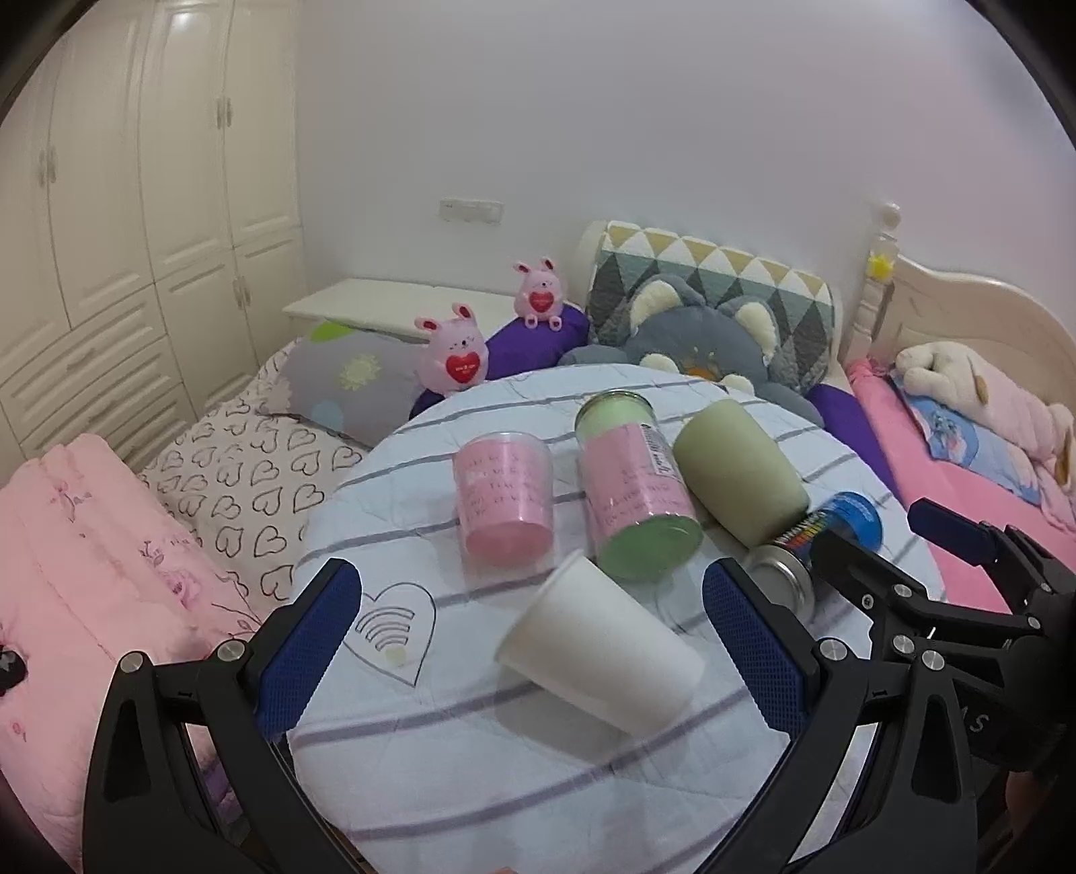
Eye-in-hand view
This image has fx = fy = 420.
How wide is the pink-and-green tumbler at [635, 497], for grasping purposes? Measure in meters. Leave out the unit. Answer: 0.062
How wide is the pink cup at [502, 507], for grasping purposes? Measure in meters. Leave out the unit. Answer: 0.060
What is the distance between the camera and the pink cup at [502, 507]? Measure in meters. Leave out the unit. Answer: 0.233
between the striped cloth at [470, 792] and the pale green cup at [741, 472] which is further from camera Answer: pale green cup
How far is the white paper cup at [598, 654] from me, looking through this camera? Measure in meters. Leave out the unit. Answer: 0.159
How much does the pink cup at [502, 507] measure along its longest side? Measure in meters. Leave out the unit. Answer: 0.093
